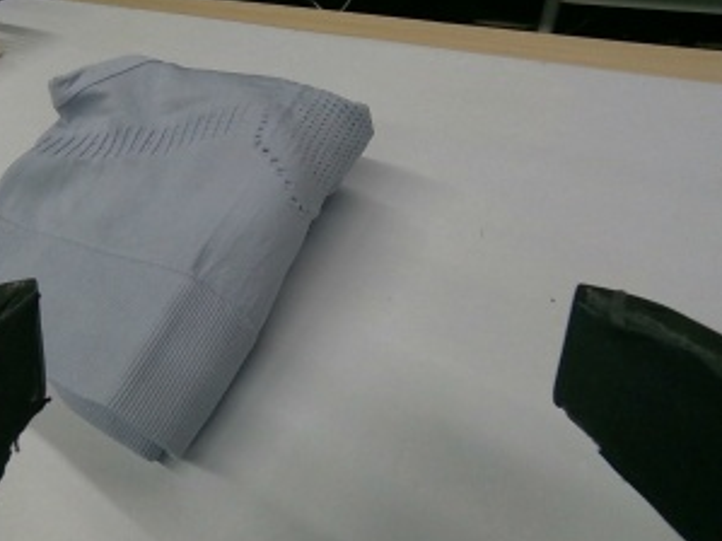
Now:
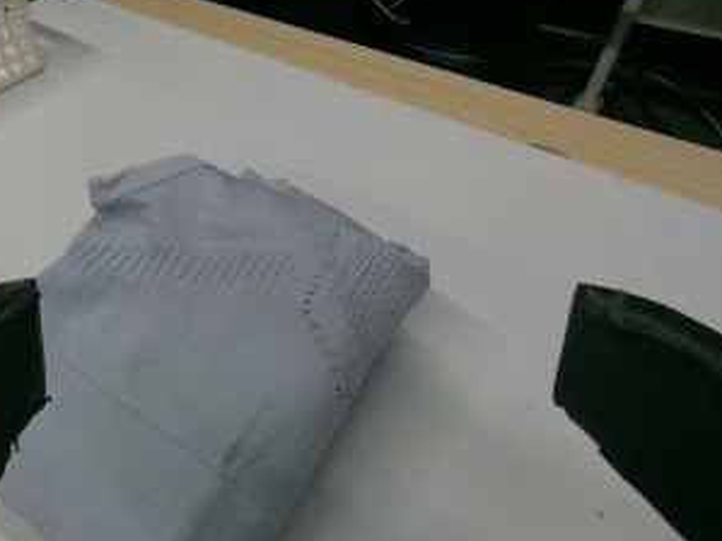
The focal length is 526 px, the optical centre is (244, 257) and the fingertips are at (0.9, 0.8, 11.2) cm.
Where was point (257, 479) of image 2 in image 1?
[226, 280]
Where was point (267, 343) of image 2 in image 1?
[226, 176]
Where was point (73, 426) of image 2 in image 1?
[52, 273]
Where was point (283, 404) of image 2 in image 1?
[244, 215]
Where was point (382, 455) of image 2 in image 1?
[349, 285]
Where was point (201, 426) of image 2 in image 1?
[169, 246]
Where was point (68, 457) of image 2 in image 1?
[50, 295]
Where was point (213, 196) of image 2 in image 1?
[165, 79]
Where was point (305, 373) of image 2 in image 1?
[261, 188]
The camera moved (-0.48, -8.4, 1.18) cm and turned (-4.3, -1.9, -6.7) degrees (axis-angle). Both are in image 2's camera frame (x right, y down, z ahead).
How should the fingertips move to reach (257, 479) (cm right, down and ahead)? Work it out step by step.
Same point in image 1: (226, 280)
Lens distortion: small
Without the rotation = (226, 280) rotated by (4.3, 1.9, 6.7) degrees = (243, 239)
Shift in y = 239 - 479 = -240 px
Pixels from centre = 239 - 257 = -18 px
Depth = (focal length · move down - pixels from centre · move ahead) / shift = (526 · (-8.4) - (-18) · 1.18) / (-240) = (-4418.4 - (-21.24)) / (-240) = -4397.16 / (-240) = 18.3 cm
Right of the camera = (x - centre x) · depth / focal length = (257 - 244) · 18.3 / 526 = 0.5 cm
Down from the camera = (y - centre y) · depth / focal length = (479 - 257) · 18.3 / 526 = 7.7 cm
From the fingertips = (right, down, depth) - fingertips = (0.5, 7.7, 18.3) - (0.9, 0.8, 11.2) = (-0.4, 6.9, 7.1) cm
Would closing now pinch that exact spot? no
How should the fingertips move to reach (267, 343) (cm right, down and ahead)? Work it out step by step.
Same point in image 1: (226, 176)
Lens distortion: small
Without the rotation = (226, 176) rotated by (4.3, 1.9, 6.7) degrees = (255, 135)
Shift in y = 135 - 343 = -208 px
Pixels from centre = 135 - 257 = -122 px
Depth = (focal length · move down - pixels from centre · move ahead) / shift = (526 · (-8.4) - (-122) · 1.18) / (-208) = (-4418.4 - (-143.96)) / (-208) = -4274.44 / (-208) = 20.6 cm
Right of the camera = (x - centre x) · depth / focal length = (267 - 244) · 20.6 / 526 = 0.9 cm
Down from the camera = (y - centre y) · depth / focal length = (343 - 257) · 20.6 / 526 = 3.4 cm
From the fingertips = (right, down, depth) - fingertips = (0.9, 3.4, 20.6) - (0.9, 0.8, 11.2) = (0.0, 2.6, 9.4) cm
Would closing now pinch that exact spot? no
